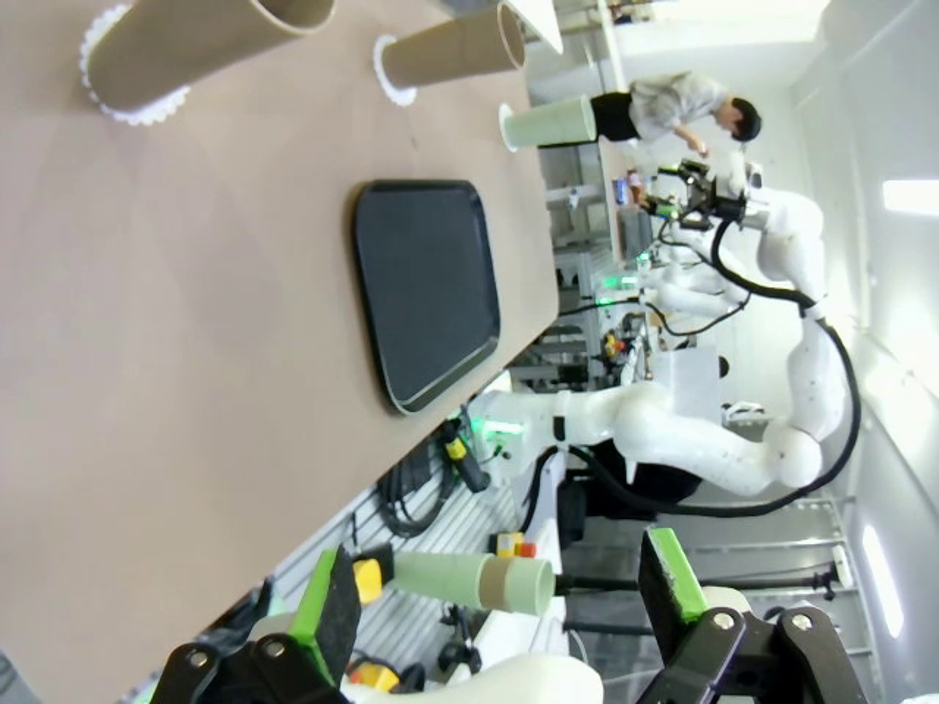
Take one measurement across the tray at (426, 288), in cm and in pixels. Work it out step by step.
Physical span: about 26.3 cm
Edge pixels: (409, 181), (445, 389)
Span in pixels = sqrt((445 - 409)^2 + (389 - 181)^2) = 211 px
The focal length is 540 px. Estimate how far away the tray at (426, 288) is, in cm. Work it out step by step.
Depth = focal length * physical span / span in pixels = 540 * 26.3 / 211 = 67.3 cm
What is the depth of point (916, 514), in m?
2.462
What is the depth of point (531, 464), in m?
1.238
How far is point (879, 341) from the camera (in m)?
3.160
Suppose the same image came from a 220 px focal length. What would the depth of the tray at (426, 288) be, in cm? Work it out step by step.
Depth = focal length * physical span / span in pixels = 220 * 26.3 / 211 = 27.4 cm
